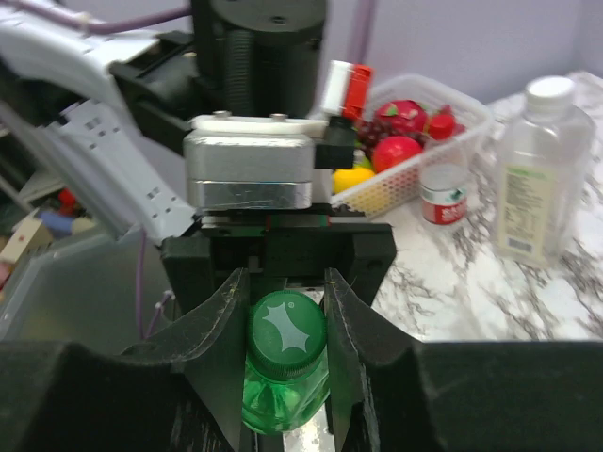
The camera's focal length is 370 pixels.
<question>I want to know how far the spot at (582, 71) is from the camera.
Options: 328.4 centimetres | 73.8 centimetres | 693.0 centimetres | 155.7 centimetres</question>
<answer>73.8 centimetres</answer>
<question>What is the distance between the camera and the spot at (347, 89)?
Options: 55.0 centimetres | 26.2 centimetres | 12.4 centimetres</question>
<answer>12.4 centimetres</answer>
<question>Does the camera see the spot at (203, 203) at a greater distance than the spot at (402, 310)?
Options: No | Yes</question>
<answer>No</answer>
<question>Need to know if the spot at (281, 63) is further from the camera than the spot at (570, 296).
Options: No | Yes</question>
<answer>No</answer>
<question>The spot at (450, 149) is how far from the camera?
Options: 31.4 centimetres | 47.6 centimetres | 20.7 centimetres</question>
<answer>47.6 centimetres</answer>
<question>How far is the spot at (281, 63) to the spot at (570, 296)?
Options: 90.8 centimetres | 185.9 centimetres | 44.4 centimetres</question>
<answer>44.4 centimetres</answer>
